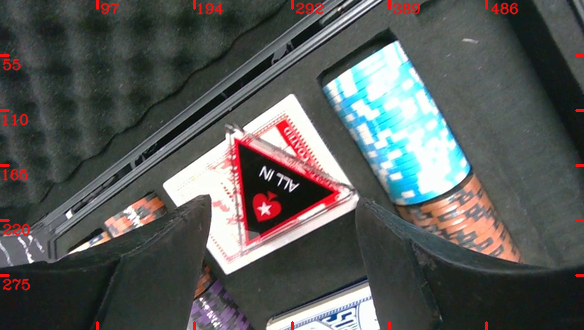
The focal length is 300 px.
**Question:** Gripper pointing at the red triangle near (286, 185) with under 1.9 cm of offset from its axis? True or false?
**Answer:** true

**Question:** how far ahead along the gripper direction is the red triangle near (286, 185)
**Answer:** 0.5 cm

